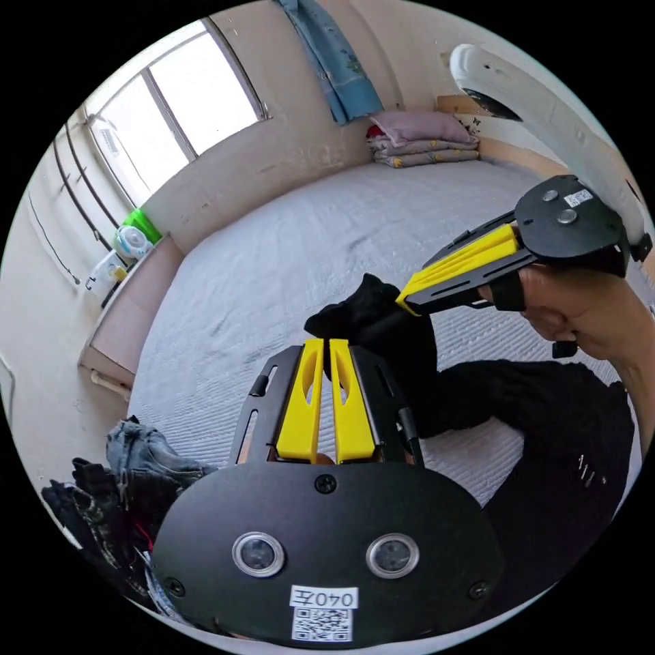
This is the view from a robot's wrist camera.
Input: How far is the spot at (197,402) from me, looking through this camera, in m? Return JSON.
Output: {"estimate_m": 0.411}
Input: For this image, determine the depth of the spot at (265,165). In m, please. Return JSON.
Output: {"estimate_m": 1.159}
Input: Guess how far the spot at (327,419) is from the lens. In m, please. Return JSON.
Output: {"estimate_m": 0.295}
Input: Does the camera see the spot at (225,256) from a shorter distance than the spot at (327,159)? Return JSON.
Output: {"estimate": true}
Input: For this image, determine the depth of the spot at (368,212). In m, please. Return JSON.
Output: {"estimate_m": 0.668}
